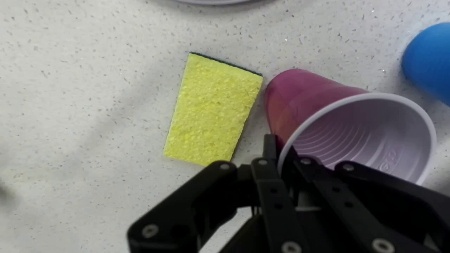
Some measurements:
A grasp on the yellow sponge at x=219, y=89 requires a jaw opening of about 7 cm.
The distance of the yellow sponge at x=219, y=89 from the magenta cup at x=342, y=123 is about 11 cm.
The camera is separated from the yellow sponge at x=219, y=89 by 23 cm.
